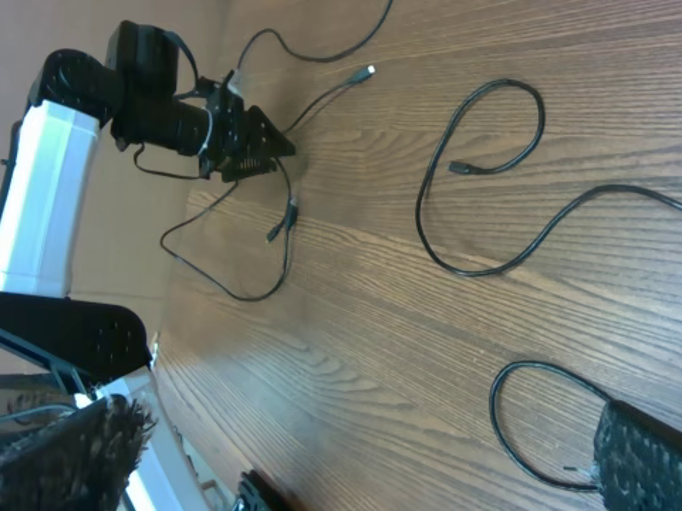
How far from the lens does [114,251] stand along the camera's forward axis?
0.881m

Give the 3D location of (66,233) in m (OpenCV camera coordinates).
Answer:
(-0.245, -0.020, 0.428)

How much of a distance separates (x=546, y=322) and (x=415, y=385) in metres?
0.154

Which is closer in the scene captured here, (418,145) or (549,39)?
(549,39)

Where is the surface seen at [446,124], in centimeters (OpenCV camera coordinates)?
(11.3, -13.9, 48.1)

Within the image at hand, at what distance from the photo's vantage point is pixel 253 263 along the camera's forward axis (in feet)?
2.390

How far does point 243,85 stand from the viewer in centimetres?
83.1

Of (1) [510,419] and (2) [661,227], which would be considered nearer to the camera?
(2) [661,227]

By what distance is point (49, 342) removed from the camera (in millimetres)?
391

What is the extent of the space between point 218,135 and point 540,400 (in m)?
0.439

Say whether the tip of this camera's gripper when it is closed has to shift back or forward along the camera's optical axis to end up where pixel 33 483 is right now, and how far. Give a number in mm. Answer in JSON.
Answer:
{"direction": "back", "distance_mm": 27}

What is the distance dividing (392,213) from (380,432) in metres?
0.242

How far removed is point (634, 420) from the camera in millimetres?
79

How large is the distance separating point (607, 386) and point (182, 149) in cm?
48.4

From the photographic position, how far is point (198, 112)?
534mm

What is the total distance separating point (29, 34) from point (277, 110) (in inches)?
15.52

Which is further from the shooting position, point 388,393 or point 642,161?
point 388,393

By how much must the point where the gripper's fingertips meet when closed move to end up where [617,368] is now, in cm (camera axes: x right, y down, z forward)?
(20.3, 5.1, 23.8)

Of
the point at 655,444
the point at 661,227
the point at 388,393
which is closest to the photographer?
the point at 655,444

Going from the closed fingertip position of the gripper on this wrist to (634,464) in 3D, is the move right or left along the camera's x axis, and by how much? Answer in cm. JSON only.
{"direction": "right", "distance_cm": 4.6}

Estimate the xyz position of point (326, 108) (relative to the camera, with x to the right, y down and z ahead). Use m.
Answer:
(-0.019, -0.205, 0.642)

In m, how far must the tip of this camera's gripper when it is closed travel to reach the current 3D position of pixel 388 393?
0.421

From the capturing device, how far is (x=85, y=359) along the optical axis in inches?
15.98

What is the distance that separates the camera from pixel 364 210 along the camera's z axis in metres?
0.558

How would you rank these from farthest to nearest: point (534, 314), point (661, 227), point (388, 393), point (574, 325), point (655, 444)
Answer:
point (388, 393) > point (534, 314) > point (574, 325) > point (661, 227) > point (655, 444)

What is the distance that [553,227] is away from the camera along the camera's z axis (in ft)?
1.254

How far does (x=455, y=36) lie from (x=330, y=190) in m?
0.239
